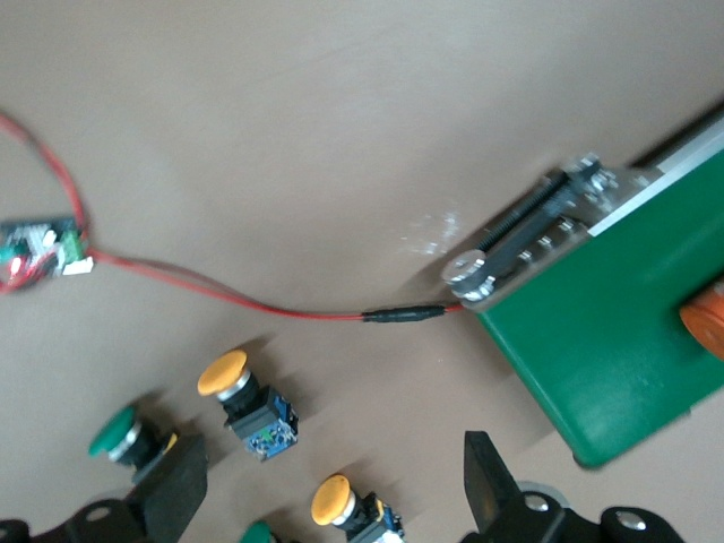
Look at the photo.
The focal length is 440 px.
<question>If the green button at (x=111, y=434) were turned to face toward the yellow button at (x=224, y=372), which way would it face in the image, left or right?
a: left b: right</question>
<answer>b</answer>
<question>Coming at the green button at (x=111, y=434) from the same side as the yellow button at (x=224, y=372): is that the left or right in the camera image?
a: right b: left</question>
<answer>a</answer>
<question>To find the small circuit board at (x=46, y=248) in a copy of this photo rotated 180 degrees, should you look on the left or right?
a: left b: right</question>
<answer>b</answer>
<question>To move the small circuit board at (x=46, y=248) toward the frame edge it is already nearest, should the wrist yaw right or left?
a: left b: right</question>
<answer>b</answer>
